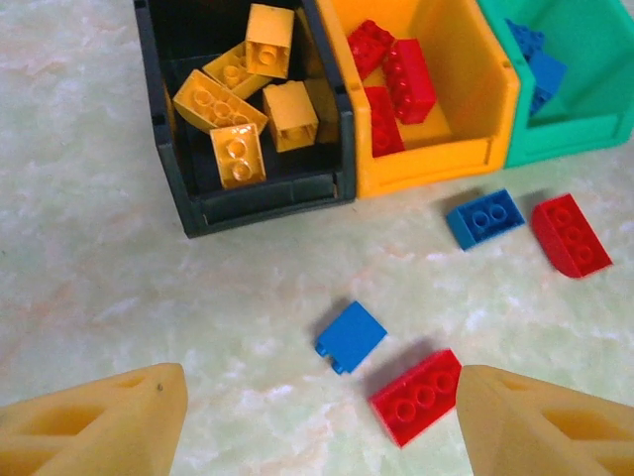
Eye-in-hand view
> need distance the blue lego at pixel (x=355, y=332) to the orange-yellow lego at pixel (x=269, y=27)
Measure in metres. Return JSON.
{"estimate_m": 0.23}
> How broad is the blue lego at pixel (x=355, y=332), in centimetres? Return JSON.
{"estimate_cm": 4}
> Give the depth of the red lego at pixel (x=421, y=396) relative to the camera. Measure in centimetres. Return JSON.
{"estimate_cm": 25}
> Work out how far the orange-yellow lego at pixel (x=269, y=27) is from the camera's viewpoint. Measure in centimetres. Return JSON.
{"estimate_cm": 28}
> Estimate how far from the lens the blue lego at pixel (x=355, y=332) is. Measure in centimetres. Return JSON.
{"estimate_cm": 26}
